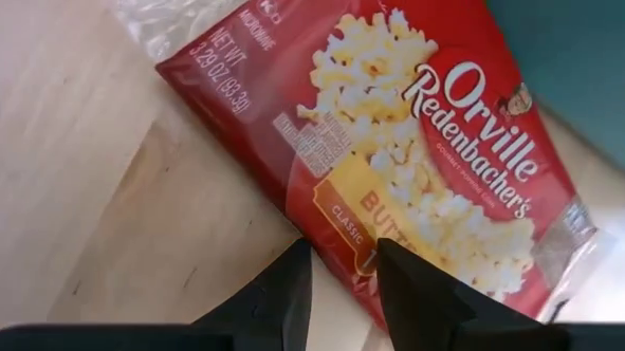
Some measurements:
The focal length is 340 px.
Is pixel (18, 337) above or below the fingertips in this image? Pixel (18, 337) appears below the fingertips in the image.
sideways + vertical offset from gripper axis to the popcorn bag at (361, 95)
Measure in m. It's 0.003 metres to the right and 0.047 metres up in the gripper's frame.
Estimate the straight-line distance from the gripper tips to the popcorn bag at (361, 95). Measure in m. I estimate 0.048 metres.
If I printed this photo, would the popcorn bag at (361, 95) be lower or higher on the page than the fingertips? The popcorn bag at (361, 95) is higher in the photo.
